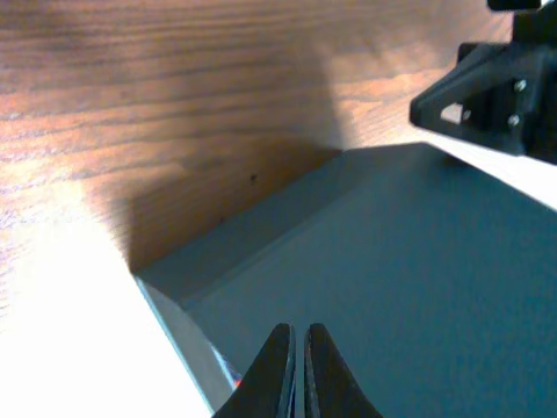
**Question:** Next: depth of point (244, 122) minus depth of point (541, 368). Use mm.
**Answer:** 123 mm

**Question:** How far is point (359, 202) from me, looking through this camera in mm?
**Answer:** 222 mm

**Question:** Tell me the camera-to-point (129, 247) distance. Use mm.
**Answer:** 233 mm

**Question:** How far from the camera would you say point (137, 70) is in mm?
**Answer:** 229 mm

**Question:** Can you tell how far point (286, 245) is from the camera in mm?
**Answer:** 198 mm

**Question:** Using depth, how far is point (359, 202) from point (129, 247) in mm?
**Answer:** 141 mm

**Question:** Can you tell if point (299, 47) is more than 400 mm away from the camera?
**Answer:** Nope

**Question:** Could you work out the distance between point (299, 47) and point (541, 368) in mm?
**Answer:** 262 mm

